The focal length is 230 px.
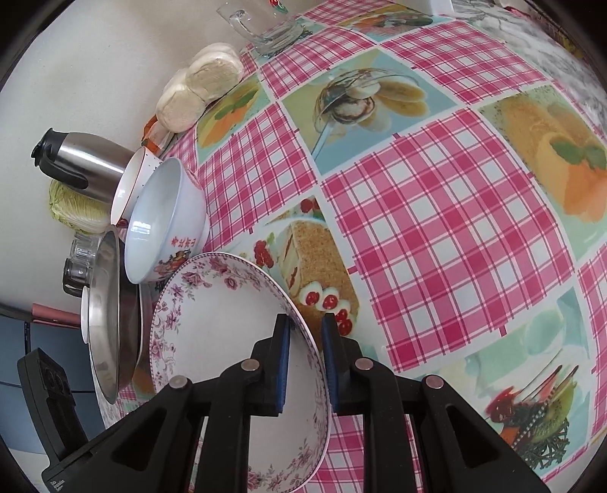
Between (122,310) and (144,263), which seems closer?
(122,310)

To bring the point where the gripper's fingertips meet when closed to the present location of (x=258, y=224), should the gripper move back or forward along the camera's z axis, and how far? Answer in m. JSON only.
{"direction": "forward", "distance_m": 0.038}

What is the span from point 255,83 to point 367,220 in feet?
0.773

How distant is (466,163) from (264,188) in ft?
0.470

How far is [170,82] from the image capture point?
24.2 centimetres

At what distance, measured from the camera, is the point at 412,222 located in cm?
11.3

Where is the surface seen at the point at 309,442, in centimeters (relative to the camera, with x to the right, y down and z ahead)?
(0.4, 10.2, 10.1)

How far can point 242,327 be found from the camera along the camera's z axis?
150 millimetres

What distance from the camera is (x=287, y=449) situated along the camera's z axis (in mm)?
109

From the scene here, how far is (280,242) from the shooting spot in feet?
0.506

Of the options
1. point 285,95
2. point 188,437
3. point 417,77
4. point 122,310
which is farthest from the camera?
point 285,95

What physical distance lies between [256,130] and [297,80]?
0.228ft

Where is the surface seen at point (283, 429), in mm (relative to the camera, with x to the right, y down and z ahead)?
(-12, 106, 117)

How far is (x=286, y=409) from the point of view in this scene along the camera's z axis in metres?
0.121

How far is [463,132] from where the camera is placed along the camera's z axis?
0.333ft

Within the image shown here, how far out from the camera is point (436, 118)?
0.365ft

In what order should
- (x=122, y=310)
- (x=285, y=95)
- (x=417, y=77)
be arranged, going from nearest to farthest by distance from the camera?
(x=417, y=77), (x=122, y=310), (x=285, y=95)

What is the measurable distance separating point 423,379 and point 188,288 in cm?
17.2

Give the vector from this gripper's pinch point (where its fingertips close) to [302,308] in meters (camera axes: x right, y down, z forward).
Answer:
(-0.001, -0.008, 0.008)

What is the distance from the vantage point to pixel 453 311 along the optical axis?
94 millimetres

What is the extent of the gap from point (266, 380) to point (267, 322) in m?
0.067

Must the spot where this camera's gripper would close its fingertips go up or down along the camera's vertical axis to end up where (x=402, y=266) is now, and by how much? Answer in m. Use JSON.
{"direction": "up", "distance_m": 0.034}

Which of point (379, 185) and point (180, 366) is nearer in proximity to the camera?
point (379, 185)

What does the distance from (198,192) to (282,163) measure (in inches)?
2.69

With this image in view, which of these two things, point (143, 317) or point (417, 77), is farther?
point (143, 317)

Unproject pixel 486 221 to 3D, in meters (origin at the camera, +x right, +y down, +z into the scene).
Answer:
(0.095, -0.020, 0.091)

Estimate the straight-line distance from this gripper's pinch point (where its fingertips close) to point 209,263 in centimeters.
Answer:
7.7
